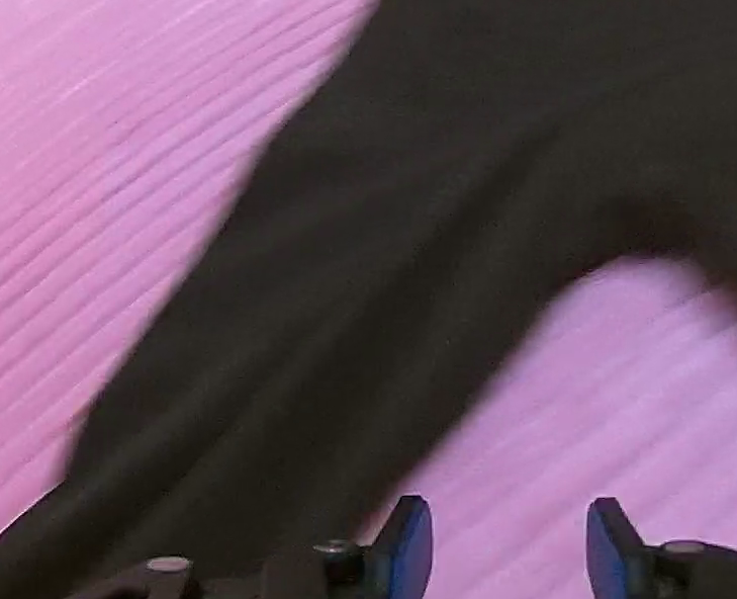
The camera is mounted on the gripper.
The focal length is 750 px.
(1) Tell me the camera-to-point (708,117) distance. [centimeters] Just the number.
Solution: 28.3
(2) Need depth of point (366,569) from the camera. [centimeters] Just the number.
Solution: 10.5
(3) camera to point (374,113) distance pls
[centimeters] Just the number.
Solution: 34.9
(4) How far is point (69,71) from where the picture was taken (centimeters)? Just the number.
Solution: 48.2
